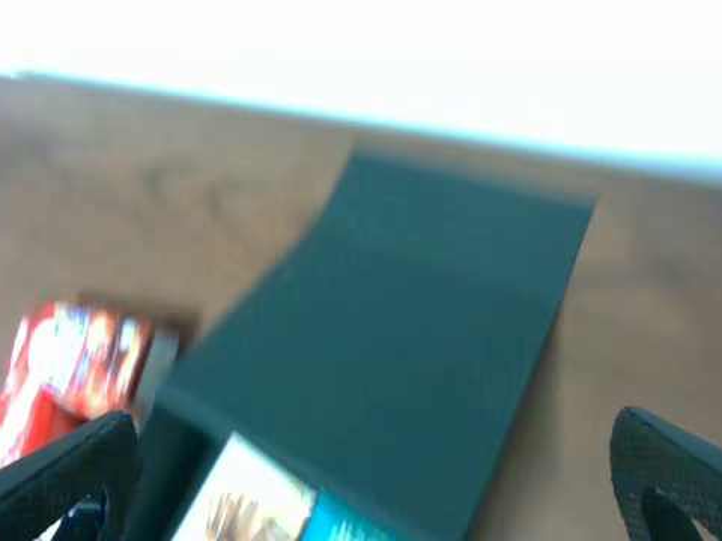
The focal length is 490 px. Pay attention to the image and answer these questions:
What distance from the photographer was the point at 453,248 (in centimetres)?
36.0

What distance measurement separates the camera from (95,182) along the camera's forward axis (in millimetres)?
525

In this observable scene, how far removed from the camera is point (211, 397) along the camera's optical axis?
0.969 feet

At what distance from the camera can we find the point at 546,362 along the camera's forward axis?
313mm

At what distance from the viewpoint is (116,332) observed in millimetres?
385

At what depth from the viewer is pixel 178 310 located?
1.393 ft

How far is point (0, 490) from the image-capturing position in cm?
6.5

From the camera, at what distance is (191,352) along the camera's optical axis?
320mm

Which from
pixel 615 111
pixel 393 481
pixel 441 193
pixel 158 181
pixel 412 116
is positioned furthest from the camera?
pixel 158 181

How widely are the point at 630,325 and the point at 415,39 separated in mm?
242

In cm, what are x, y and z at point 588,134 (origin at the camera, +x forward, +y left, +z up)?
(34.8, -16.5, 9.8)

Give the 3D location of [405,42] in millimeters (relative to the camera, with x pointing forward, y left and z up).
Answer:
(351, -32, 165)

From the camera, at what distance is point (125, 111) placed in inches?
21.86

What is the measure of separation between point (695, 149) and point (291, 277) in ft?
0.954

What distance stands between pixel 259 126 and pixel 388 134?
13.6 centimetres

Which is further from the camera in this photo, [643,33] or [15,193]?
[15,193]

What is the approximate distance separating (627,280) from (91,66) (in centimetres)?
63.0

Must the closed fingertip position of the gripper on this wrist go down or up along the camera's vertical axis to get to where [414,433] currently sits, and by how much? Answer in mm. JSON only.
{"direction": "down", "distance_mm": 55}

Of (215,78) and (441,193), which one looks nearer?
(441,193)

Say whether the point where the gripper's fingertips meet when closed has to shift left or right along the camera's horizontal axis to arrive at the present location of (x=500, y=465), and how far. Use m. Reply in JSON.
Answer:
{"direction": "right", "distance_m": 0.085}

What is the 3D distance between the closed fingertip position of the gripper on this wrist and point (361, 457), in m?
0.178

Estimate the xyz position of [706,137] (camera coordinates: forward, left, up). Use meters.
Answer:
(0.308, -0.222, 0.086)

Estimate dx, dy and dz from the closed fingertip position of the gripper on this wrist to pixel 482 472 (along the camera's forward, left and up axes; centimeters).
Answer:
(15.1, -6.0, -6.8)

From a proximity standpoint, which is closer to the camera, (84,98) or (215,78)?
(215,78)

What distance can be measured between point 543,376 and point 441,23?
242 mm

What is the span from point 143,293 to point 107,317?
50mm

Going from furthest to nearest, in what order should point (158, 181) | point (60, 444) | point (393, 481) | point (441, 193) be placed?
1. point (158, 181)
2. point (441, 193)
3. point (393, 481)
4. point (60, 444)
